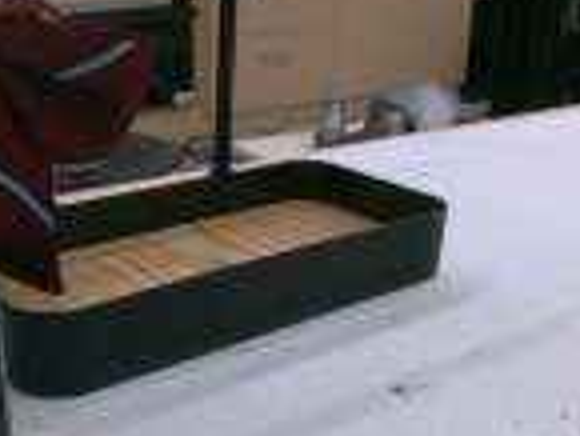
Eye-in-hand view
Given 0.6 m, is the surface at column 6, row 86 nearer the camera than that? Yes.
Given 0.2 m, is the surface at column 482, row 378 nearer the camera than that? No.
Given 2 m, is the surface at column 330, row 14 nearer the camera than that? No.
Given 5.6 m, is the surface at column 194, row 38 nearer the camera than that? Yes.
Given 9 m, is the surface at column 406, row 46 nearer the camera than that? Yes.
Given 0.41 m, is the surface at column 406, row 374 nearer the camera than that? Yes.
